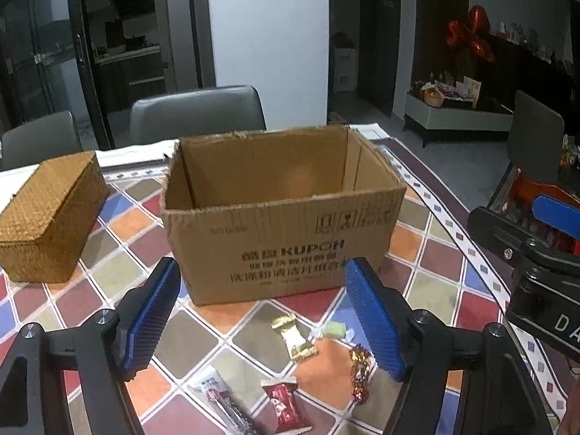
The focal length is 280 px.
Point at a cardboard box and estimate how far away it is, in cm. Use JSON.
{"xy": [264, 214], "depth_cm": 23.6}
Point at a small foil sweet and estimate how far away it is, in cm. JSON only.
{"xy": [300, 348], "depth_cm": 26.0}
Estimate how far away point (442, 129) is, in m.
2.057
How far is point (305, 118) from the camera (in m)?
1.523
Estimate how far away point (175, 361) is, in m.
0.253
